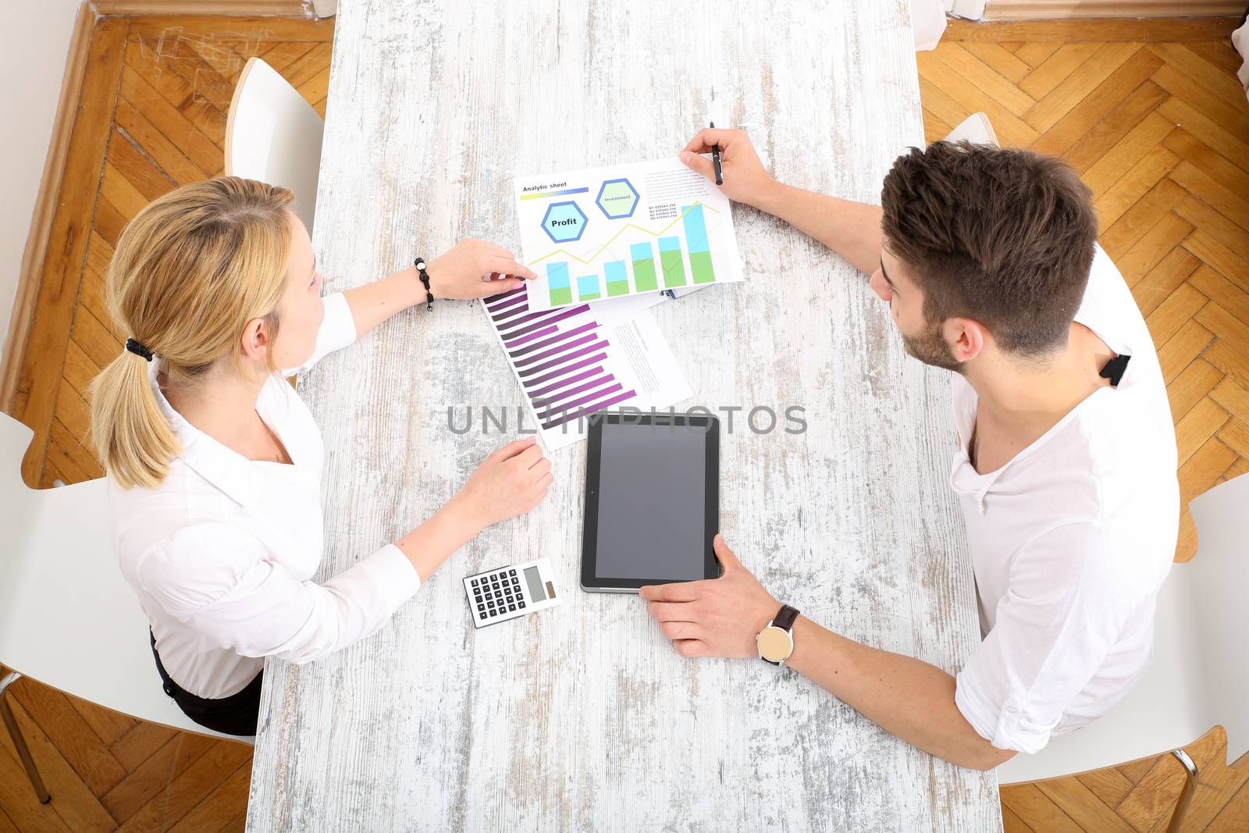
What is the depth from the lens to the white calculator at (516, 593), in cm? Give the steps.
Edges: (468, 603), (554, 579)
Real size parallel to the image plane ≈ 12.6 cm
Size in pixels = √((554 − 468)² + (603 − 579)²) = 89 px
Focal length ≈ 910 px
Distance = focal length × real size / size in pixels = 910 × 12.6 / 89 = 128.8 cm
